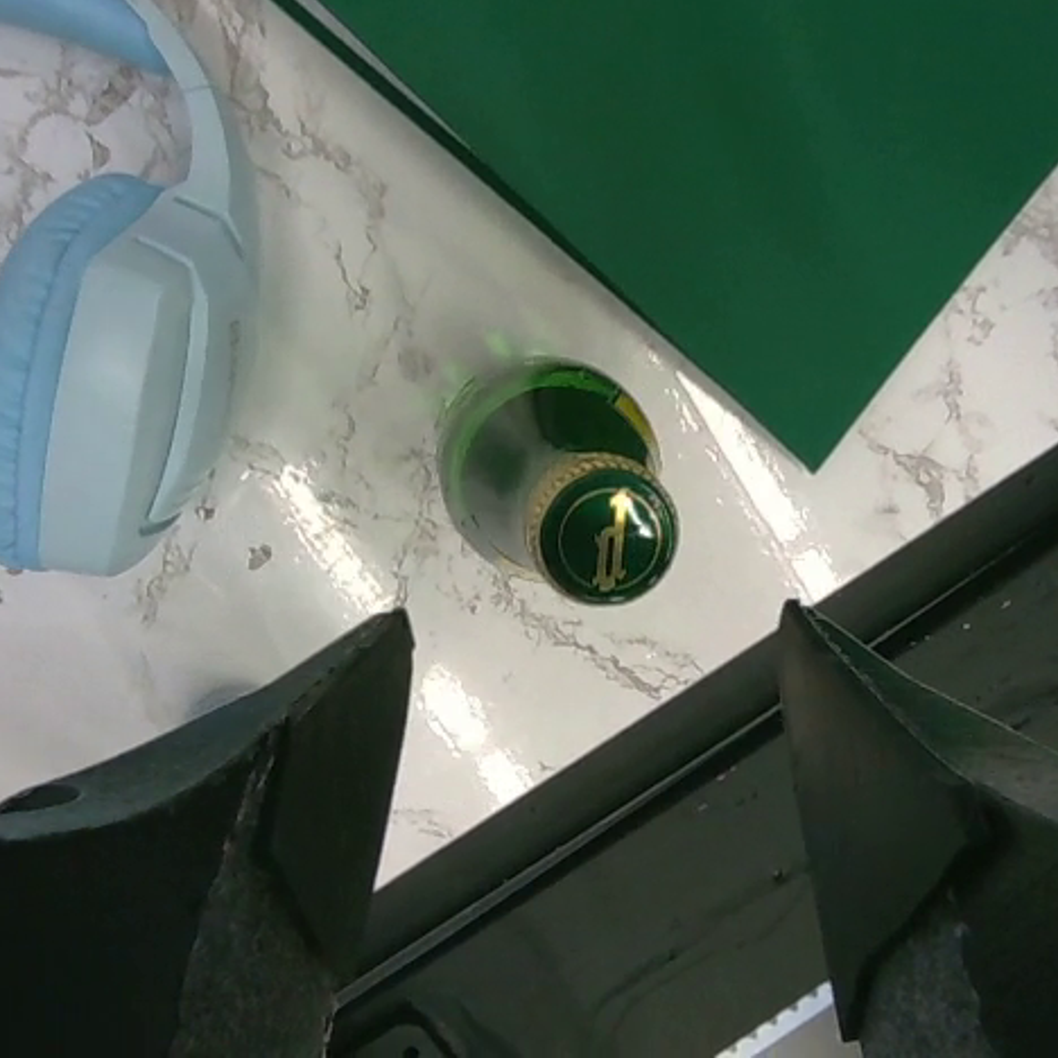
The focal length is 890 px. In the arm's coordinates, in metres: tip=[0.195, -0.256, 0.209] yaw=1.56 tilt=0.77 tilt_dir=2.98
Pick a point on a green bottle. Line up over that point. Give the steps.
Green bottle: at (554, 493)
Where the gripper would land: (582, 615)
Gap right in the picture ≈ -0.004 m
Gap up in the picture ≈ 0.021 m
Picture right, in the arm's axes = (cos(yaw), sin(yaw)) = (cos(1.56), sin(1.56)) = (0.011, 1.000)
Picture up, in the arm's axes = (-sin(yaw), cos(yaw)) = (-1.000, 0.011)
Move = gap right · picture right + gap up · picture up = -0.004 · (0.011, 1.000) + 0.021 · (-1.000, 0.011) = (-0.021, -0.004) m
New position = tip + move = (0.195, -0.256) + (-0.021, -0.004) = (0.174, -0.260) m
Distance to move = √((-0.021)² + (-0.004)²) = 0.021 m
Lined up already (within 0.02 m)? 0.021 ≥ 0.02, so no
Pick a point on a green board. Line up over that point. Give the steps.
Green board: at (781, 154)
Where the gripper would land: (582, 615)
Gap right in the picture ≈ 0.090 m
Gap up in the picture ≈ 0.125 m
Picture right, in the arm's axes = (cos(yaw), sin(yaw)) = (cos(1.56), sin(1.56)) = (0.011, 1.000)
Picture up, in the arm's axes = (-sin(yaw), cos(yaw)) = (-1.000, 0.011)
Move = gap right · picture right + gap up · picture up = 0.090 · (0.011, 1.000) + 0.125 · (-1.000, 0.011) = (-0.124, 0.091) m
New position = tip + move = (0.195, -0.256) + (-0.124, 0.091) = (0.071, -0.165) m
Distance to move = √((-0.124)² + 0.091²) = 0.154 m
Lined up already (within 0.02 m)? 0.154 ≥ 0.02, so no
